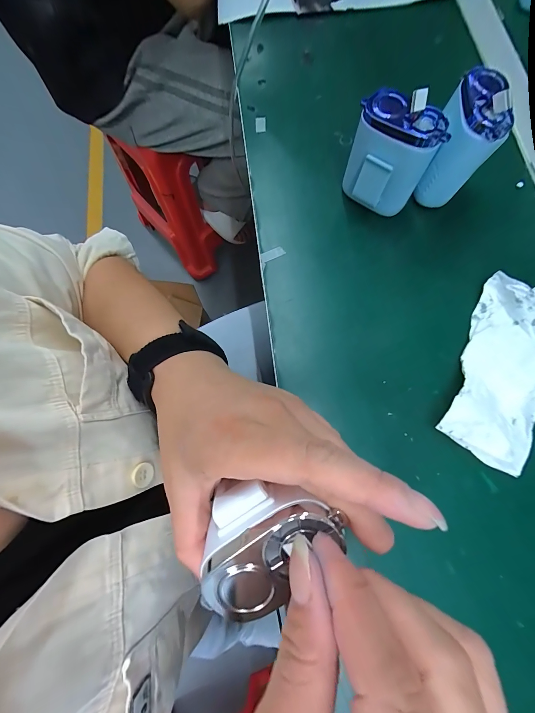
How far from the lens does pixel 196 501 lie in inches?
5.72

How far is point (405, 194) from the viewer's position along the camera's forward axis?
274 mm

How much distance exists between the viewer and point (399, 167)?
0.242 metres

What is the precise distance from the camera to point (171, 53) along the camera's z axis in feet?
1.656

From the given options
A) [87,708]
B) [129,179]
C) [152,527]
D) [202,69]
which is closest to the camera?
[87,708]

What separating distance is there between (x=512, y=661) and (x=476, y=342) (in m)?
0.236

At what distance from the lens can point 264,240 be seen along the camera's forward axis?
0.954ft

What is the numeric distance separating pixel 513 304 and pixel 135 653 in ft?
1.168

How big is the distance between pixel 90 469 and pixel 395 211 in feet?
1.112

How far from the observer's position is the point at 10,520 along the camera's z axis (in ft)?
0.467

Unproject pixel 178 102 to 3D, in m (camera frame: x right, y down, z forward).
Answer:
(-0.165, -0.470, 0.538)

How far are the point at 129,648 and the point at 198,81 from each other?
0.742 m

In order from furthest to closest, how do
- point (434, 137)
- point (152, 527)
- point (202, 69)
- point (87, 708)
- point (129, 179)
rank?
point (129, 179) > point (202, 69) > point (434, 137) > point (152, 527) > point (87, 708)

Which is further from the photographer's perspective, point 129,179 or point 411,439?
point 129,179

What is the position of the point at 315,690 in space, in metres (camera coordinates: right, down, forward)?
(0.014, 0.100, 0.087)

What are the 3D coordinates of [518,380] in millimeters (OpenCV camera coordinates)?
(213, 21, 247)

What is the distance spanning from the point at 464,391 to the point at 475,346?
49 millimetres

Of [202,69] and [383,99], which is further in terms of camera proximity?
[202,69]

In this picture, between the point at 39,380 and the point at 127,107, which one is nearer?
the point at 39,380

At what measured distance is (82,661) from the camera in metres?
0.133

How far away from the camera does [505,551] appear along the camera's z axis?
0.224m

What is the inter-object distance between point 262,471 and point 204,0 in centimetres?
78.3

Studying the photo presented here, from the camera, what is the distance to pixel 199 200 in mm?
900
